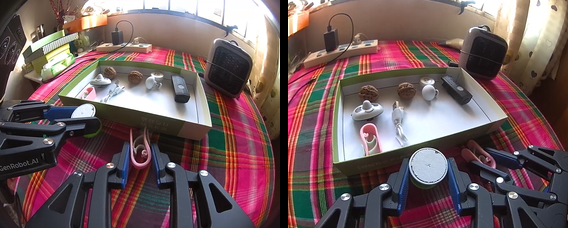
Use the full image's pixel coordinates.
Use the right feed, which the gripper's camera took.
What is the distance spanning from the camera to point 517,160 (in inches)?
4.77

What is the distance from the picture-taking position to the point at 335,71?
25.6cm

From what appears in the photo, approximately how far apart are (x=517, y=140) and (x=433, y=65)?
26.0 cm

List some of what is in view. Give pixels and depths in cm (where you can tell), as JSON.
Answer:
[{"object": "round white-topped green puck", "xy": [428, 167], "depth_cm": 10.5}, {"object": "shallow green-and-white cardboard box", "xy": [492, 119]}]

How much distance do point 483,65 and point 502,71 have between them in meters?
0.242

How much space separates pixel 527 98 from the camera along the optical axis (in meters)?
0.357

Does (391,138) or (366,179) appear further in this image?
(391,138)

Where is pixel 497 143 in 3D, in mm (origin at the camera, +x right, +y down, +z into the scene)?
(114, 46, 191)

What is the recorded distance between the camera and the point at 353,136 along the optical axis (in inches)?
5.94

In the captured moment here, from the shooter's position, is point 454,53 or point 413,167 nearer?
point 413,167

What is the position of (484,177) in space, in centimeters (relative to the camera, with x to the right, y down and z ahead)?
(6.0, 6.6, 11.7)

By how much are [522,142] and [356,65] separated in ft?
1.332

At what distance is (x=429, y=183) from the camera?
0.096 metres

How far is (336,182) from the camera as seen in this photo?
0.355 ft

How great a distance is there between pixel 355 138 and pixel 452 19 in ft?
2.037

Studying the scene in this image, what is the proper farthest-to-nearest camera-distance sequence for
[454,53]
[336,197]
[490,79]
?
[454,53]
[490,79]
[336,197]

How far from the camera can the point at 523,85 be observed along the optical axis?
0.759 m

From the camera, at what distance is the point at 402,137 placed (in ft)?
0.526
